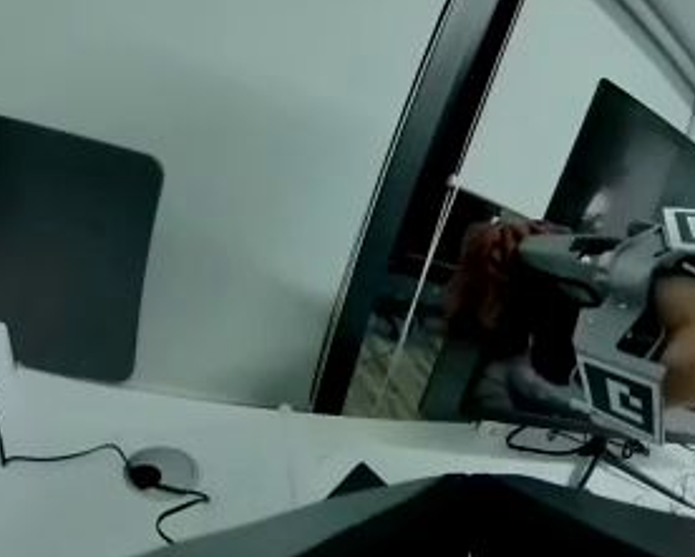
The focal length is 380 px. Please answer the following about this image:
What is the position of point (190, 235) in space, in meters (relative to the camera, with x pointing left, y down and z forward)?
(0.235, -0.063, 0.579)

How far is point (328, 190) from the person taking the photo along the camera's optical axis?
608 millimetres

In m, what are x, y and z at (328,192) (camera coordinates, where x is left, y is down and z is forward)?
(0.032, -0.135, 0.610)

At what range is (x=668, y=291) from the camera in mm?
167

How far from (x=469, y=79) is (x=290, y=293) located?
1.704 ft

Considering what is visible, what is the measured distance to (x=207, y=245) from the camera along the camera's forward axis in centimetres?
59.0

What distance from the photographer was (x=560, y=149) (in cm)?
72.4

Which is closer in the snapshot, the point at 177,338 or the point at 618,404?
the point at 618,404

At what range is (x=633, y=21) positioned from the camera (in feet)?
2.17

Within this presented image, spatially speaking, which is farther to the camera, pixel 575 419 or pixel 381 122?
pixel 381 122

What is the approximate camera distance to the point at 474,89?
0.67 meters

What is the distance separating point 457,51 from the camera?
2.111ft

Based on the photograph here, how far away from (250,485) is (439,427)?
11.24 inches

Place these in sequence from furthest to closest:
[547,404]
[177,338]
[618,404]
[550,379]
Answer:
[177,338]
[547,404]
[550,379]
[618,404]

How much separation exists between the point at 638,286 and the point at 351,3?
57.7 cm

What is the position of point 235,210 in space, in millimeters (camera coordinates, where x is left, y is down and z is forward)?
(169, -101, 585)

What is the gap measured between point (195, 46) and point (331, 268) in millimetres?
391

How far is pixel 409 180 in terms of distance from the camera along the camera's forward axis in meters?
0.70

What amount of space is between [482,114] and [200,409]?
66.5cm

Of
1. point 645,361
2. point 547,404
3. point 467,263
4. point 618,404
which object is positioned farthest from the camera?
point 547,404

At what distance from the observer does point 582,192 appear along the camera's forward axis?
0.30 metres

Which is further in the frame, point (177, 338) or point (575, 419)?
point (177, 338)

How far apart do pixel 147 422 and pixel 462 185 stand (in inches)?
24.44
